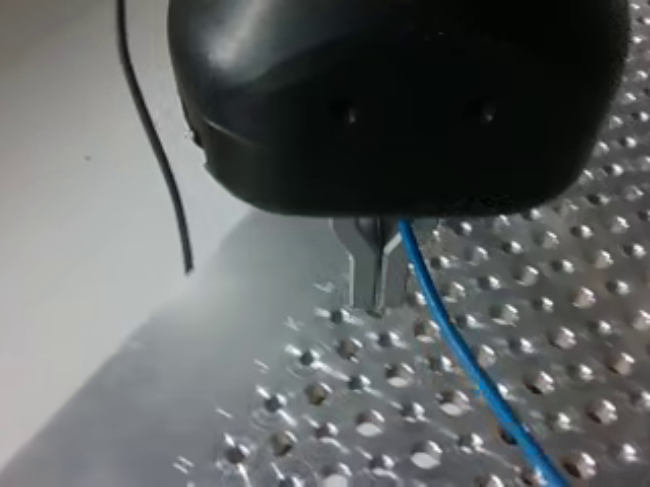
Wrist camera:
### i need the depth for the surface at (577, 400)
Approximately 19.5 cm.

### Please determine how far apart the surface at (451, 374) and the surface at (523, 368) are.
It comes to 2.4 cm.

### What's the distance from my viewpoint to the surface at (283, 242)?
About 24.8 cm.

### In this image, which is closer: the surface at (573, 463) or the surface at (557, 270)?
The surface at (573, 463) is closer.

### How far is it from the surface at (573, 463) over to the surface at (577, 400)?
roughly 2.1 cm

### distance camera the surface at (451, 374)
Around 20.4 cm.

